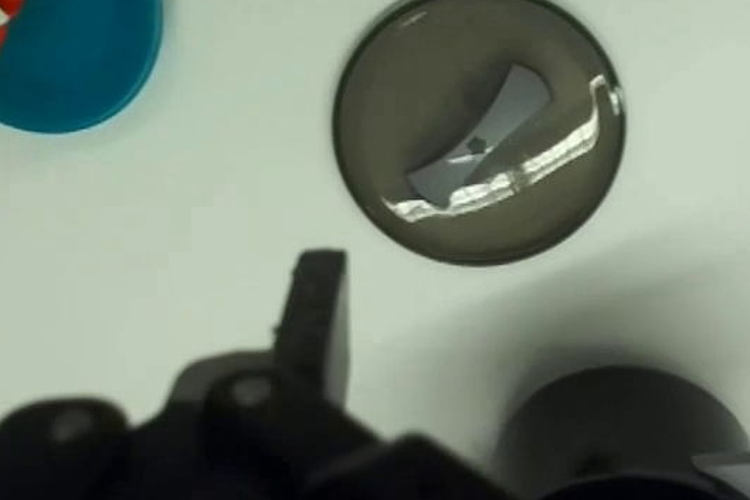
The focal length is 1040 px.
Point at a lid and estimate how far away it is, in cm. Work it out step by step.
Pixel: (478, 95)
Opposite edges: (333, 124), (623, 124)
Size in pixels = 623 − 333 = 290 px
Actual size ≈ 11.3 cm
Distance from the camera = focal length × actual size / size in pixels = 1040 × 11.3 / 290 = 40.5 cm
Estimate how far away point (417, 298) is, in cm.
43.6
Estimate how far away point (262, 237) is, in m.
0.430
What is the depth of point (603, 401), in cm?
40.8
